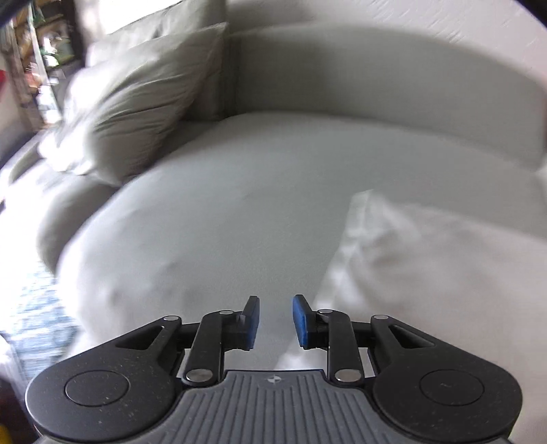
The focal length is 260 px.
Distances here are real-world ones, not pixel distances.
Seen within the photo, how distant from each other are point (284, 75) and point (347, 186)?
17.39 inches

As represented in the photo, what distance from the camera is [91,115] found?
0.44 m

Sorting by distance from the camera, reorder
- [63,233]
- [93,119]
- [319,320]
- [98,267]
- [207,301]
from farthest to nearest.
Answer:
[93,119] > [63,233] > [98,267] > [207,301] > [319,320]

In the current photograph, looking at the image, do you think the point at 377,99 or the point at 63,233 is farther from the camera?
the point at 377,99

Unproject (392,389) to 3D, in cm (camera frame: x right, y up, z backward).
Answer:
(2.9, -3.7, -5.0)

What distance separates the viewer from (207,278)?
207 millimetres

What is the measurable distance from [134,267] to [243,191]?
0.15 metres

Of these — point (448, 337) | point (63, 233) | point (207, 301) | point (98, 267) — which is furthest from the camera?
point (63, 233)

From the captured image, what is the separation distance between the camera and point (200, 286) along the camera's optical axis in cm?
20.2

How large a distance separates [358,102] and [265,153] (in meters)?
0.30

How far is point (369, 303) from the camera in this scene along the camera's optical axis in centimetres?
16.9

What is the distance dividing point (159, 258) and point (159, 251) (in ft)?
0.03

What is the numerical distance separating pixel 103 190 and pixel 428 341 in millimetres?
551

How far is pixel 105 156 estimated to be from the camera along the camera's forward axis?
421 mm

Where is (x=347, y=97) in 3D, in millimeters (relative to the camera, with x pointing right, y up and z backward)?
(167, 332, -505)

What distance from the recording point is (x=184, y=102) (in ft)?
1.66

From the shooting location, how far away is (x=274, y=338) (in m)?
0.16

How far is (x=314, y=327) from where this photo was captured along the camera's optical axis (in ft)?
0.32

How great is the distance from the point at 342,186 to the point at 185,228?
0.18 m

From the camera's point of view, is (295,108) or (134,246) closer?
(134,246)

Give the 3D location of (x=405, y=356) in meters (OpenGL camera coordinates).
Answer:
(0.038, -0.034, -0.063)

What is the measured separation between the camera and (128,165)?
43.5 cm

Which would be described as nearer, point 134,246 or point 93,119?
point 134,246
